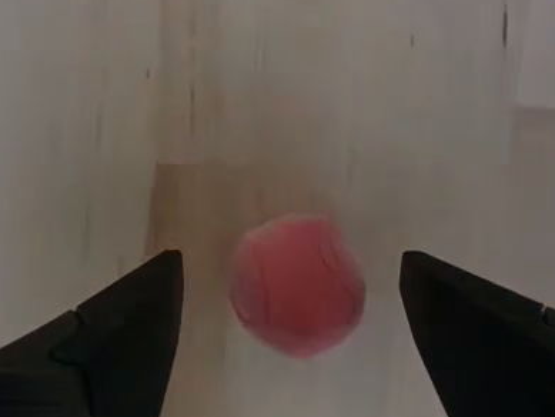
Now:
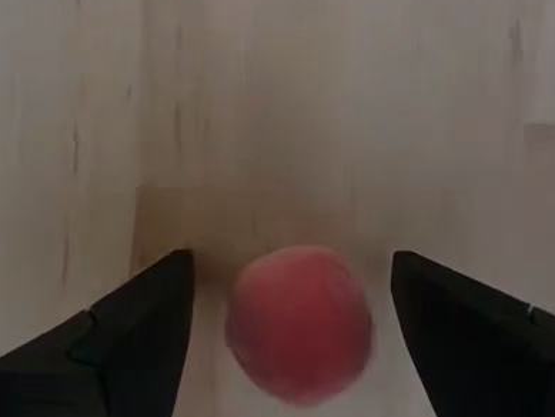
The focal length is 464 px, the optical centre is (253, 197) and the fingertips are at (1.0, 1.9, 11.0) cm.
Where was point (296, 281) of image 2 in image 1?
[297, 247]
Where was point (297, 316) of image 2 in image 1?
[298, 276]
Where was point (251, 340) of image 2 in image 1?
[252, 300]
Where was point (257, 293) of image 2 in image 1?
[262, 258]
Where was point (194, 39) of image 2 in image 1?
[207, 29]
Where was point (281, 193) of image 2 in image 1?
[285, 171]
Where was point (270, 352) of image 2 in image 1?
[270, 309]
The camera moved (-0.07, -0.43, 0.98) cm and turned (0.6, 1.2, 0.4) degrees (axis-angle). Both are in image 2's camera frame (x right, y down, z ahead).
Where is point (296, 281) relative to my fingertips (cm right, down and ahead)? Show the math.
Same point in image 1: (297, 247)
Lens distortion: small
With the camera's turn undone = (297, 247) rotated by (-0.6, -1.2, -0.4) degrees = (288, 252)
Shift in y = 252 - 281 = -29 px
Pixels from centre = 252 - 197 = 55 px
Depth = (focal length * move down - pixels from centre * move ahead) / shift = (464 * (-0.43) - 55 * 0.98) / (-29) = (-199.52 - 53.9) / (-29) = -253.42 / (-29) = 8.7 cm
Right of the camera = (x - centre x) * depth / focal length = (296 - 253) * 8.7 / 464 = 0.8 cm
Down from the camera = (y - centre y) * depth / focal length = (281 - 197) * 8.7 / 464 = 1.6 cm
Offset = (right, down, depth) - fingertips = (0.8, 1.6, 8.7) - (1.0, 1.9, 11.0) = (-0.2, -0.3, -2.3) cm
Is that point where the fingertips would close? maybe
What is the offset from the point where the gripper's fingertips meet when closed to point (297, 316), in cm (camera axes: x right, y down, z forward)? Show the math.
Same point in image 1: (298, 276)
Lens distortion: small
With the camera's turn undone = (298, 276) rotated by (-0.6, -1.2, -0.4) degrees = (289, 281)
Shift in y = 281 - 316 = -35 px
Pixels from centre = 281 - 197 = 84 px
Depth = (focal length * move down - pixels from centre * move ahead) / shift = (464 * (-0.43) - 84 * 0.98) / (-35) = (-199.52 - 82.32) / (-35) = -281.84 / (-35) = 8.1 cm
Right of the camera = (x - centre x) * depth / focal length = (297 - 253) * 8.1 / 464 = 0.8 cm
Down from the camera = (y - centre y) * depth / focal length = (316 - 197) * 8.1 / 464 = 2.1 cm
Offset = (right, down, depth) - fingertips = (0.8, 2.1, 8.1) - (1.0, 1.9, 11.0) = (-0.2, 0.2, -2.9) cm
Is that point where the fingertips would close? maybe
